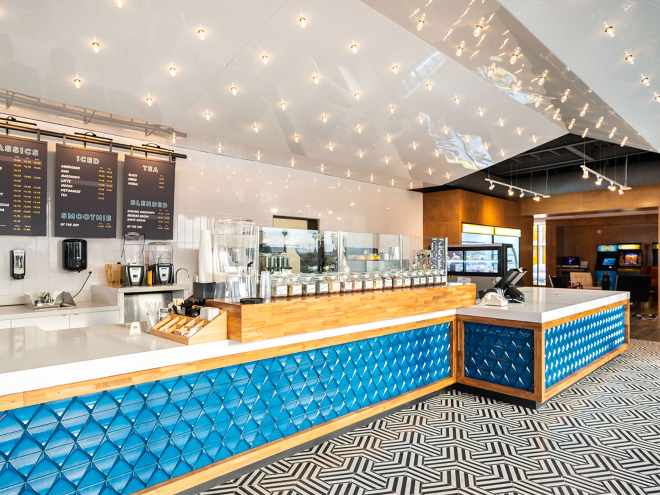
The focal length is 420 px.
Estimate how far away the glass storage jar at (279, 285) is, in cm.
293.8
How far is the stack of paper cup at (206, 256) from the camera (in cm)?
283.4
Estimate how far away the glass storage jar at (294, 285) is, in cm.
301.2
